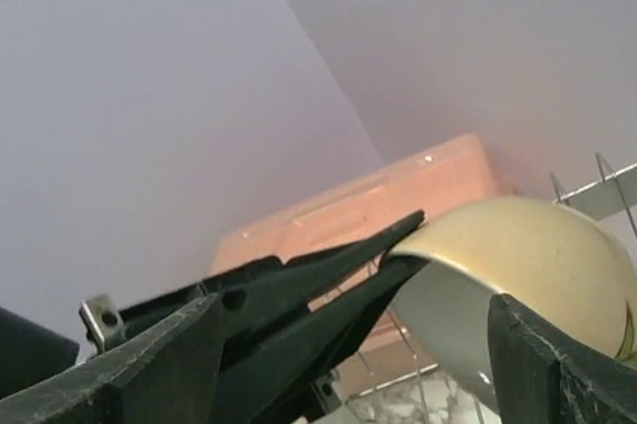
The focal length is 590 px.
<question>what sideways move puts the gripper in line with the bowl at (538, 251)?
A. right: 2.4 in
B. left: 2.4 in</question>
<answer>A. right: 2.4 in</answer>
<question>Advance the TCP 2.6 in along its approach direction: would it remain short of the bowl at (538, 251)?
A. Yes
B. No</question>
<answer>B. No</answer>
